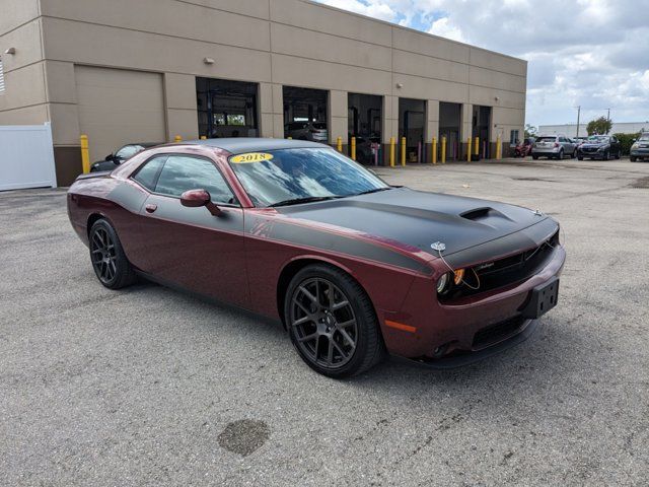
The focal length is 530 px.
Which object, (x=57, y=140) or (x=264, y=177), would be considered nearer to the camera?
(x=264, y=177)

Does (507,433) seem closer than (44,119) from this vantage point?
Yes

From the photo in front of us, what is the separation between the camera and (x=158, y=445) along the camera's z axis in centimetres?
261

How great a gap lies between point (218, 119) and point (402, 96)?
9769 mm

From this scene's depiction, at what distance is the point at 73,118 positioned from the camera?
52.7 feet

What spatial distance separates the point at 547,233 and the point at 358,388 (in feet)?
5.34

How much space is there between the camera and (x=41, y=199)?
1312cm

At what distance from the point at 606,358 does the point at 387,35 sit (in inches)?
982

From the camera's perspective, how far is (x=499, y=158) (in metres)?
35.0

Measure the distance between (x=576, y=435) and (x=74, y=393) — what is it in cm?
279

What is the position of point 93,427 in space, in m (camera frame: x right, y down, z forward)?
(-1.21, 0.97, 2.79)

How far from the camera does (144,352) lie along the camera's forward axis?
373 centimetres

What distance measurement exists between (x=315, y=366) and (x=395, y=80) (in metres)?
25.2

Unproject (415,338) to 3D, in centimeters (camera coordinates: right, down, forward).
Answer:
(48, 50, 282)

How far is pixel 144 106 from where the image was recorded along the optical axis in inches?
699

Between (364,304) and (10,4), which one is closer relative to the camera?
(364,304)

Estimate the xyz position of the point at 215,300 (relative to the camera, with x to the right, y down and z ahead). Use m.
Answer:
(-0.82, 0.43, 4.00)

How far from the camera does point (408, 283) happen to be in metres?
2.78

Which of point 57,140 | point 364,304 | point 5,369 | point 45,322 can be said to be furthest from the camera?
point 57,140

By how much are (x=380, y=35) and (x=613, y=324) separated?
24.0 m

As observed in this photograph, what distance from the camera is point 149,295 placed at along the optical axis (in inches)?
197

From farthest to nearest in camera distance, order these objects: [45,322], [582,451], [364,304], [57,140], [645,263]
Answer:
[57,140] → [645,263] → [45,322] → [364,304] → [582,451]

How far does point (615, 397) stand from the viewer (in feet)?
9.78
